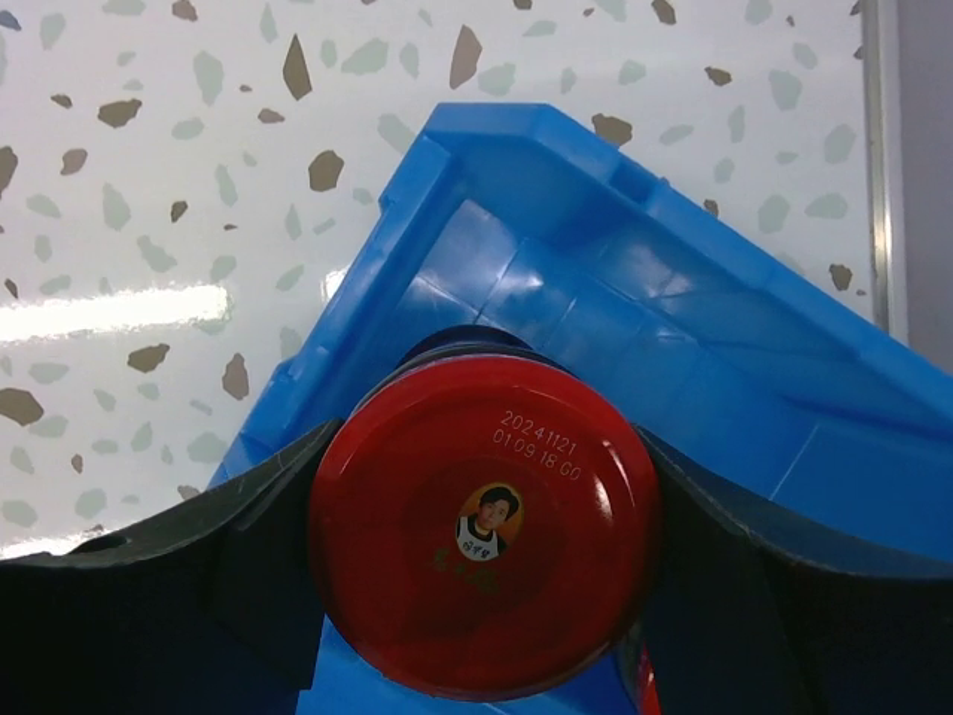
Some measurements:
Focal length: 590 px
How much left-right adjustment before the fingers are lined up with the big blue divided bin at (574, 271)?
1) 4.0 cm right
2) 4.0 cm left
1

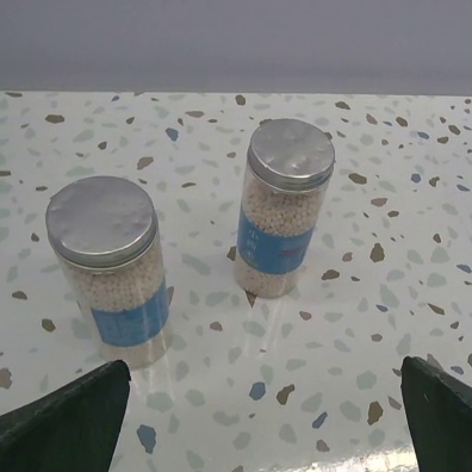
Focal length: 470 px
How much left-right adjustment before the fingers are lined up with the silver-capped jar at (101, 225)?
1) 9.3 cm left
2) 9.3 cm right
1

